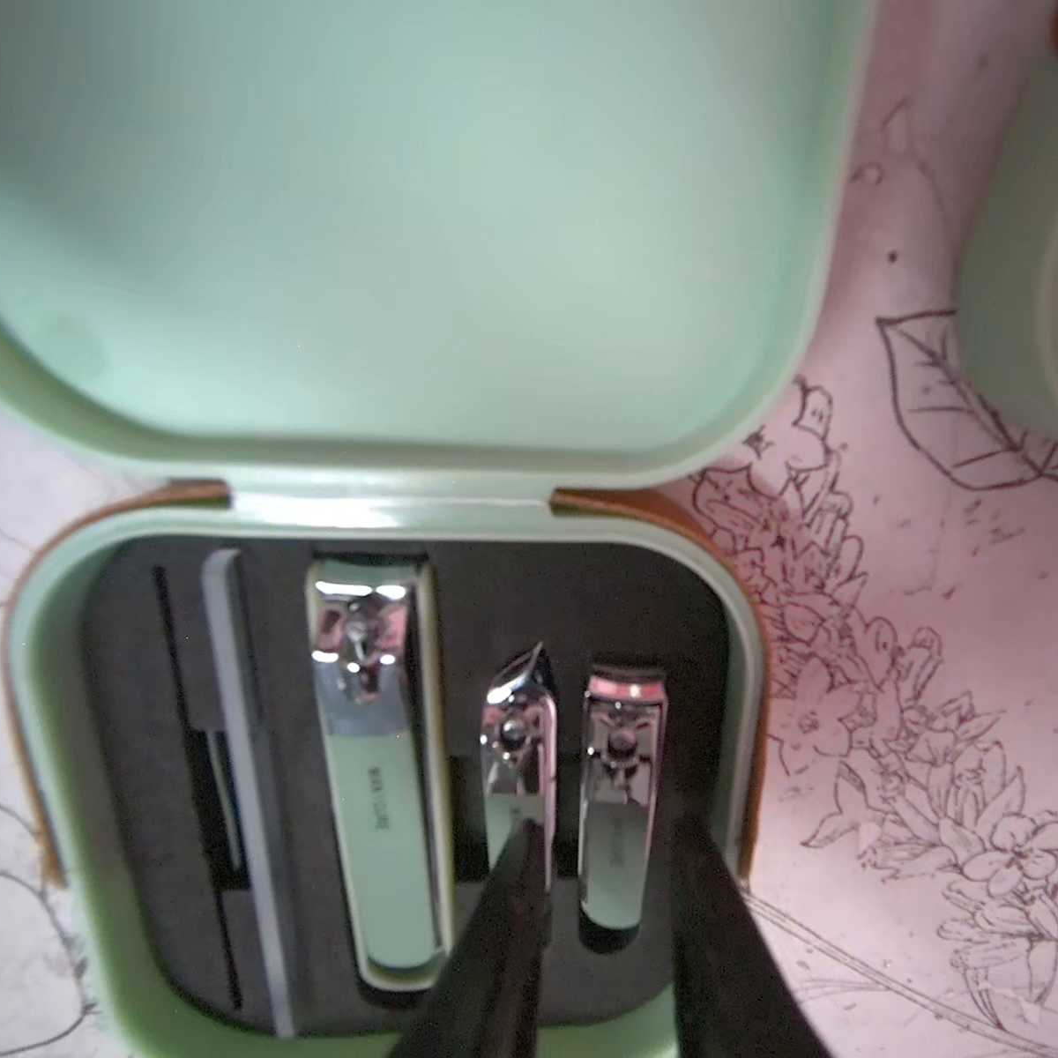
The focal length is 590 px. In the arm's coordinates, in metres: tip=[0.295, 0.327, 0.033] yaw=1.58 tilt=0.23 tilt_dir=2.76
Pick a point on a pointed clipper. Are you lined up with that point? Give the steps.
Pointed clipper: pixel (517, 723)
Spot straight below the gripper: (608, 817)
Gap right in the picture ≈ -0.015 m
Gap up in the picture ≈ 0.018 m
Picture right, in the arm's axes = (cos(yaw), sin(yaw)) = (cos(1.58), sin(1.58)) = (-0.009, 1.000)
Picture up, in the arm's axes = (-sin(yaw), cos(yaw)) = (-1.000, -0.009)
Move = gap right × picture right + gap up × picture up = -0.015 × (-0.009, 1.000) + 0.018 × (-1.000, -0.009) = (-0.018, -0.015) m
Goal = tip + move = (0.295, 0.327) + (-0.018, -0.015) = (0.277, 0.312) m
Distance to move = √((-0.018)² + (-0.015)²) = 0.023 m
Lined up (within 0.02 m)? 0.023 ≥ 0.02, so no
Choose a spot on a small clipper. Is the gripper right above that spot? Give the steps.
Small clipper: pixel (617, 805)
Spot straight below the gripper: (608, 817)
Gap right in the picture ≈ 0.002 m
Gap up in the picture ≈ 0.002 m
Picture right, in the arm's axes = (cos(yaw), sin(yaw)) = (cos(1.58), sin(1.58)) = (-0.009, 1.000)
Picture up, in the arm's axes = (-sin(yaw), cos(yaw)) = (-1.000, -0.009)
Move = gap right × picture right + gap up × picture up = 0.002 × (-0.009, 1.000) + 0.002 × (-1.000, -0.009) = (-0.002, 0.002) m
Goal = tip + move = (0.295, 0.327) + (-0.002, 0.002) = (0.293, 0.329) m
Distance to move = √((-0.002)² + 0.002²) = 0.003 m
Lined up (within 0.02 m)? 0.003 < 0.02, so yes
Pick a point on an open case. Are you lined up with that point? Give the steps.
Open case: pixel (361, 230)
Spot straight below the gripper: (608, 817)
Gap right in the picture ≈ -0.032 m
Gap up in the picture ≈ 0.086 m
Picture right, in the arm's axes = (cos(yaw), sin(yaw)) = (cos(1.58), sin(1.58)) = (-0.009, 1.000)
Picture up, in the arm's axes = (-sin(yaw), cos(yaw)) = (-1.000, -0.009)
Move = gap right × picture right + gap up × picture up = -0.032 × (-0.009, 1.000) + 0.086 × (-1.000, -0.009) = (-0.086, -0.033) m
Goal = tip + move = (0.295, 0.327) + (-0.086, -0.033) = (0.209, 0.294) m
Distance to move = √((-0.086)² + (-0.033)²) = 0.092 m
Lined up (within 0.02 m)? 0.092 ≥ 0.02, so no
